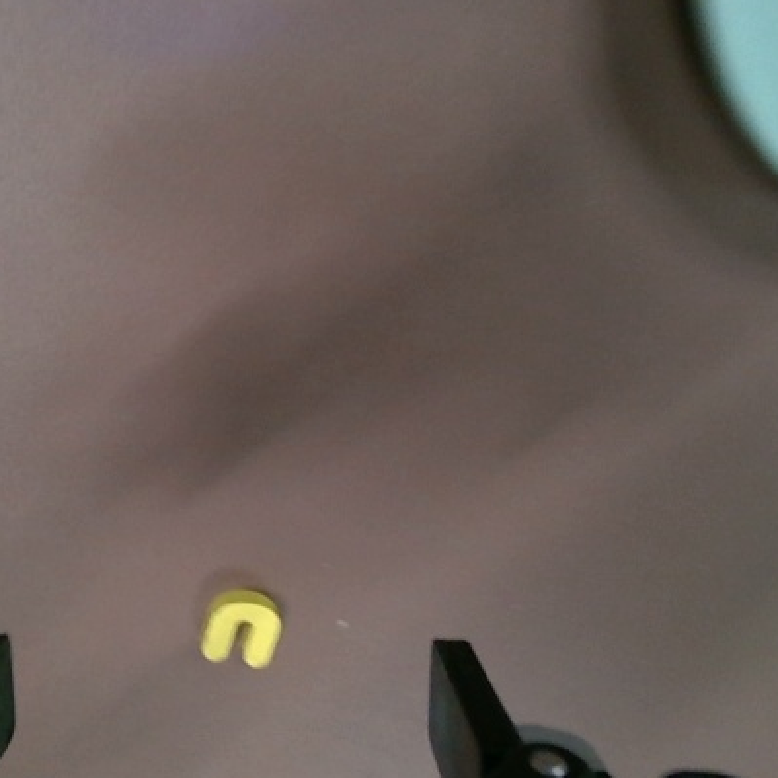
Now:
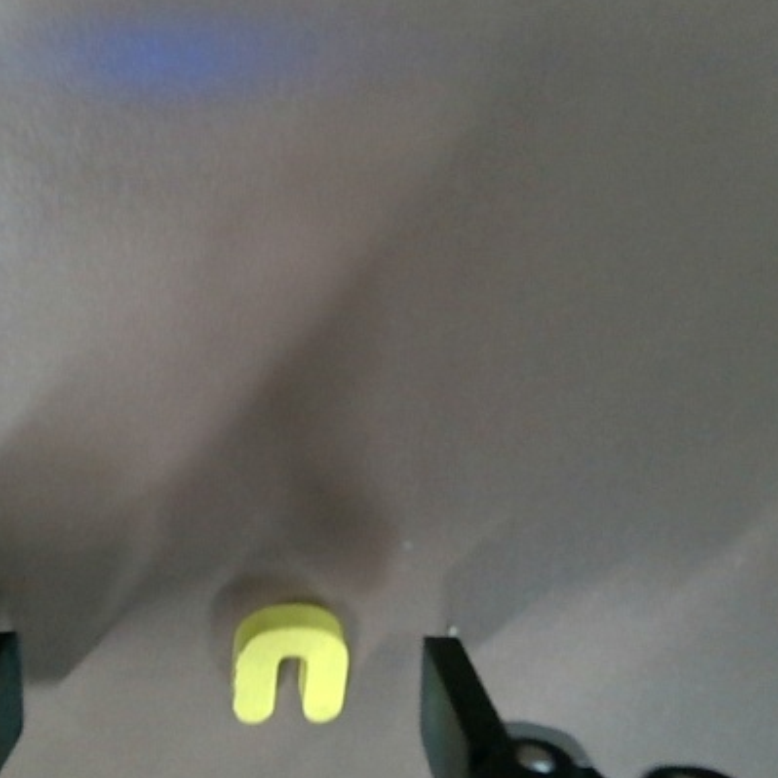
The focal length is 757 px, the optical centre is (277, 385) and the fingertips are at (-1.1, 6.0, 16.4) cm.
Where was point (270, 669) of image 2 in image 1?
[231, 628]
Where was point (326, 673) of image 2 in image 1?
[264, 635]
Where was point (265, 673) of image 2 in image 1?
[227, 630]
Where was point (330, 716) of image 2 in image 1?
[261, 665]
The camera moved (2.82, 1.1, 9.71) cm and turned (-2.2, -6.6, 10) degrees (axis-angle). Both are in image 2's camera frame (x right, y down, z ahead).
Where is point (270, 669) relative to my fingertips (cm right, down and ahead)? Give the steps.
Same point in image 1: (231, 628)
Lens distortion: small
With the camera's turn undone = (231, 628) rotated by (2.2, 6.6, -10) degrees = (358, 594)
Shift in x = 358 - 270 = 88 px
Pixels from centre = 358 - 277 = 81 px
Depth = (focal length × move right - pixels from centre × move ahead) / shift = (757 × 2.82 - 81 × 9.71) / 88 = (2134.74 - 786.51) / 88 = 1348.23 / 88 = 15.3 cm
Right of the camera = (x - centre x) × depth / focal length = (270 - 277) × 15.3 / 757 = -0.1 cm
Down from the camera = (y - centre y) × depth / focal length = (669 - 385) × 15.3 / 757 = 5.7 cm
Offset = (right, down, depth) - fingertips = (-0.1, 5.7, 15.3) - (-1.1, 6.0, 16.4) = (1.0, -0.3, -1.1) cm
Between the fingers? yes
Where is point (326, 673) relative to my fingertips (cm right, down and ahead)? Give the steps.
Same point in image 1: (264, 635)
Lens distortion: small
With the camera's turn undone = (264, 635) rotated by (2.2, 6.6, -10) degrees = (392, 596)
Shift in y = 596 - 673 = -77 px
Pixels from centre = 596 - 385 = 211 px
Depth = (focal length × move down - pixels from centre × move ahead) / shift = (757 × 1.1 - 211 × 9.71) / (-77) = (832.7 - 2048.81) / (-77) = -1216.11 / (-77) = 15.8 cm
Right of the camera = (x - centre x) × depth / focal length = (326 - 277) × 15.8 / 757 = 1.0 cm
Down from the camera = (y - centre y) × depth / focal length = (673 - 385) × 15.8 / 757 = 6.0 cm
Offset = (right, down, depth) - fingertips = (1.0, 6.0, 15.8) - (-1.1, 6.0, 16.4) = (2.1, 0.0, -0.6) cm
Between the fingers? maybe
